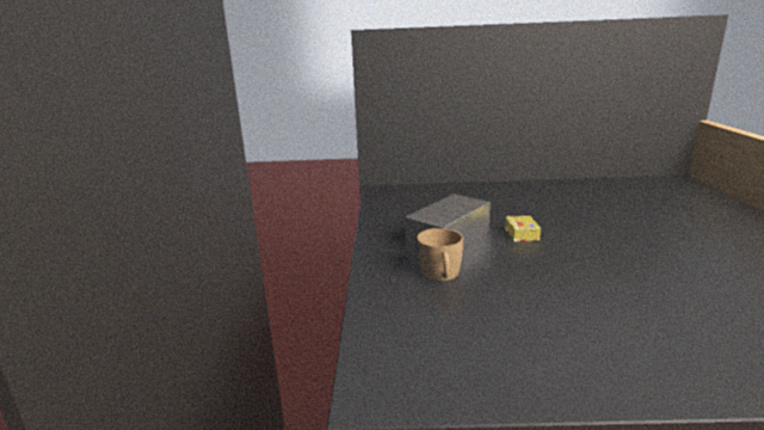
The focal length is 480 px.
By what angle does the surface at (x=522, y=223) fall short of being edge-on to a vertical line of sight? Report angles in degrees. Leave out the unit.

88

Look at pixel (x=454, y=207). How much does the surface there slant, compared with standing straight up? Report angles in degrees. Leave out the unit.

90

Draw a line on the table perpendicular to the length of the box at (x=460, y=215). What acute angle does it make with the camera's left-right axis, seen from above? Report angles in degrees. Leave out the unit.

42

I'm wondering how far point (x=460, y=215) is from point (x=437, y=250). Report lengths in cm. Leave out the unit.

15.7

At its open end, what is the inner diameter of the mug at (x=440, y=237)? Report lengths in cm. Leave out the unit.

7.8

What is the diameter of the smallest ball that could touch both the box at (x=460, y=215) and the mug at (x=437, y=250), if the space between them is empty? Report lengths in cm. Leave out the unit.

0.9

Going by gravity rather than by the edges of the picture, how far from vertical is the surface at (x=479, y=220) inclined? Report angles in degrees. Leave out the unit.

0

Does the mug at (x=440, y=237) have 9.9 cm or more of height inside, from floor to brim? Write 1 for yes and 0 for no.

0

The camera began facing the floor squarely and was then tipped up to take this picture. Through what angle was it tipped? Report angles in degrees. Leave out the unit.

69

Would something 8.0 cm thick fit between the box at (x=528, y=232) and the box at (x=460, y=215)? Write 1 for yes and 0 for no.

0

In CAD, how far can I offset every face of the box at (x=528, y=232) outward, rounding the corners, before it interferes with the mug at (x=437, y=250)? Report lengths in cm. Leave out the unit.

16.9

